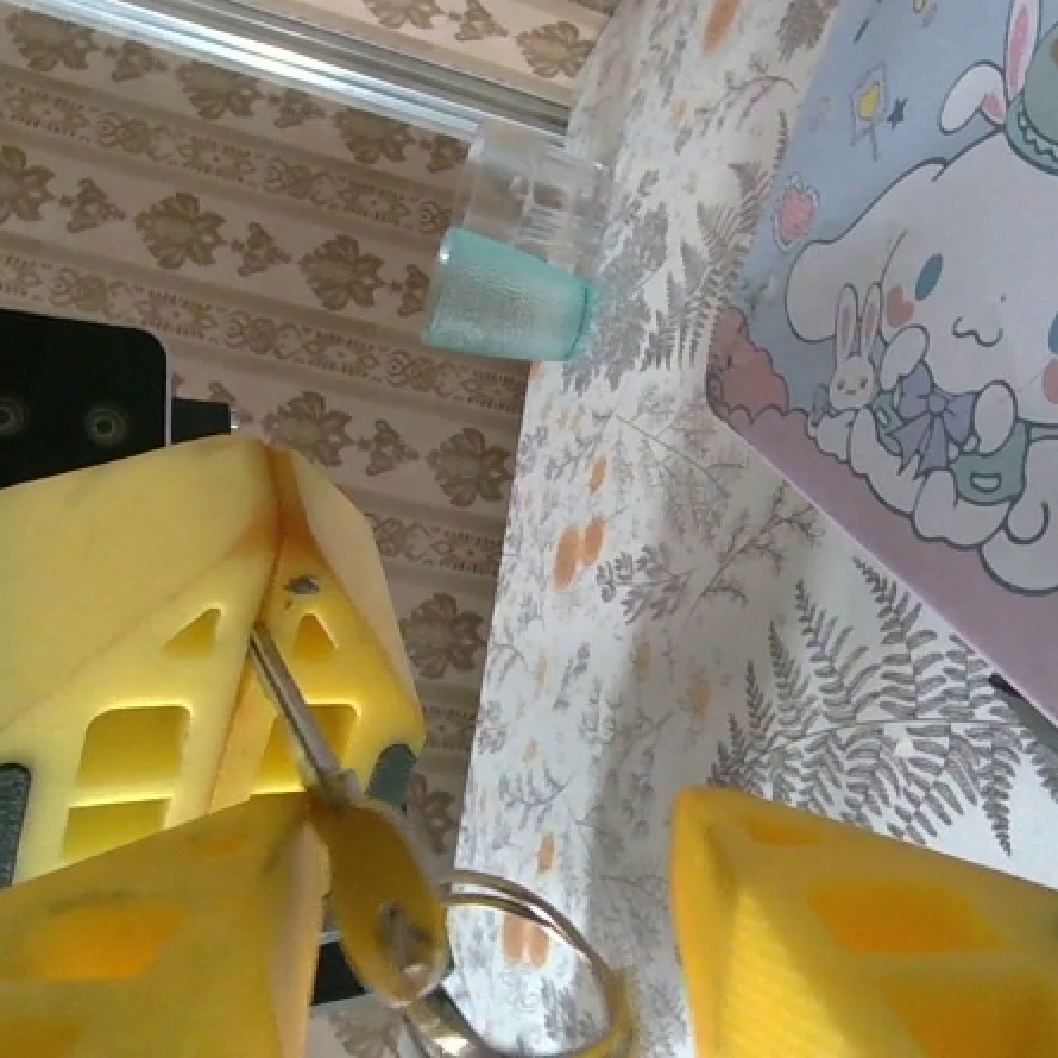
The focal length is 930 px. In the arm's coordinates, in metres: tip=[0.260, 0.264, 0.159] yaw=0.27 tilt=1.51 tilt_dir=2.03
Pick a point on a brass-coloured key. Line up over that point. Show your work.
Brass-coloured key: at (391, 916)
Going straight down, the gripper lands at: (496, 840)
Offset right in the picture ~ -0.013 m
Offset up in the picture ~ -0.002 m
Picture right, in the arm's axes = (cos(yaw), sin(yaw)) = (cos(0.27), sin(0.27)) = (0.964, 0.267)
Picture up, in the arm's axes = (-sin(yaw), cos(yaw)) = (-0.267, 0.964)
Move = offset right * picture right + offset up * picture up = -0.013 * (0.964, 0.267) + (-0.002) * (-0.267, 0.964) = (-0.012, -0.005) m
Target = tip + move = (0.260, 0.264) + (-0.012, -0.005) = (0.248, 0.259) m
Distance to move = sqrt((-0.012)**2 + (-0.005)**2) = 0.013 m
Lined up before moving (within 0.02 m)? 0.013 < 0.02, so yes
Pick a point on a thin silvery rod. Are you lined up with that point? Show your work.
Thin silvery rod: at (296, 714)
Going straight down, the gripper lands at: (496, 840)
Offset right in the picture ~ 0.002 m
Offset up in the picture ~ 0.010 m
Picture right, in the arm's axes = (cos(yaw), sin(yaw)) = (cos(0.27), sin(0.27)) = (0.964, 0.267)
Picture up, in the arm's axes = (-sin(yaw), cos(yaw)) = (-0.267, 0.964)
Move = offset right * picture right + offset up * picture up = 0.002 * (0.964, 0.267) + 0.010 * (-0.267, 0.964) = (-0.001, 0.010) m
Target = tip + move = (0.260, 0.264) + (-0.001, 0.010) = (0.259, 0.274) m
Distance to move = sqrt((-0.001)**2 + 0.010**2) = 0.010 m
Lined up (within 0.02 m)? 0.010 < 0.02, so yes
